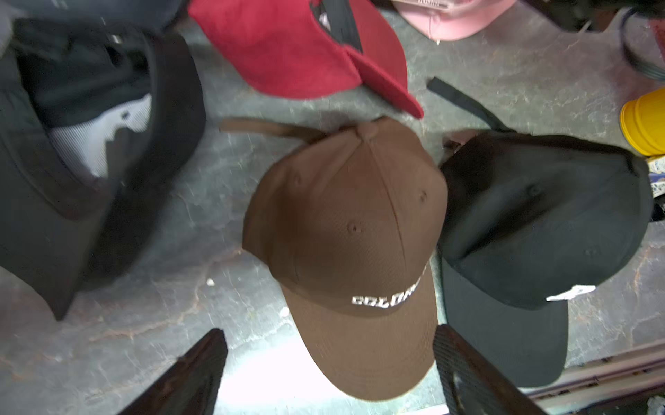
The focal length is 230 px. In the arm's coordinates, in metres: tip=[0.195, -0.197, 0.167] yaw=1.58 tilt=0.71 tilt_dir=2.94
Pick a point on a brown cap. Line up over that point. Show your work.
Brown cap: pixel (352, 222)
Spot straight below the gripper: (304, 291)
Gap right in the image ≈ 0.023 m
Gap up in the image ≈ 0.053 m
Image right, in the arm's axes = (cos(yaw), sin(yaw)) = (cos(1.58), sin(1.58)) = (-0.009, 1.000)
Image up, in the arm's axes = (-sin(yaw), cos(yaw)) = (-1.000, -0.009)
Move = gap right × image right + gap up × image up = 0.023 × (-0.009, 1.000) + 0.053 × (-1.000, -0.009) = (-0.053, 0.023) m
Target = tip + move = (0.195, -0.197) + (-0.053, 0.023) = (0.142, -0.174) m
Length of the move = √((-0.053)² + 0.023²) = 0.058 m
Lined up to begin with (within 0.02 m)? 0.058 ≥ 0.02, so no
